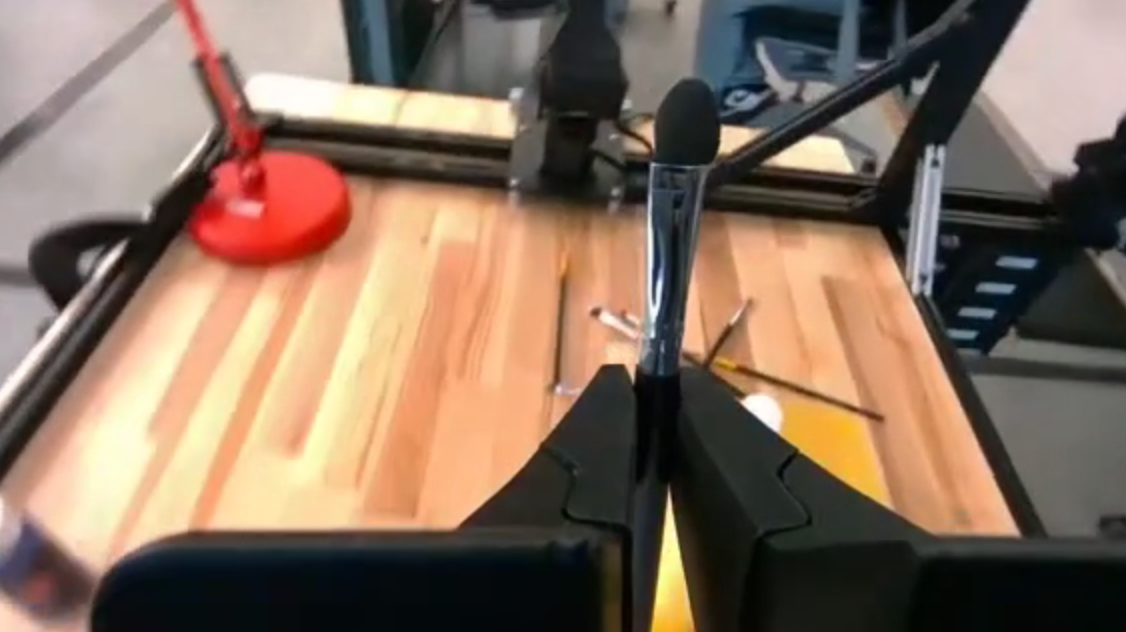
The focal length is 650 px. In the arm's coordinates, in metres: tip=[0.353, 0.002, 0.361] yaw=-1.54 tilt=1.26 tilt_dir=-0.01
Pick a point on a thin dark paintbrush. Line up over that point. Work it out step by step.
Thin dark paintbrush: pixel (667, 255)
Spot straight below the gripper: (651, 410)
Error right in the image ≈ -0.002 m
Error up in the image ≈ 0.005 m
Image right, in the arm's axes = (cos(yaw), sin(yaw)) = (cos(-1.54), sin(-1.54)) = (0.031, -1.000)
Image up, in the arm's axes = (-sin(yaw), cos(yaw)) = (1.000, 0.031)
Move = error right × image right + error up × image up = -0.002 × (0.031, -1.000) + 0.005 × (1.000, 0.031) = (0.005, 0.002) m
Goal = tip + move = (0.353, 0.002) + (0.005, 0.002) = (0.358, 0.004) m
Length of the move = √(0.005² + 0.002²) = 0.005 m
Lined up before moving (within 0.02 m)? 0.005 < 0.02, so yes
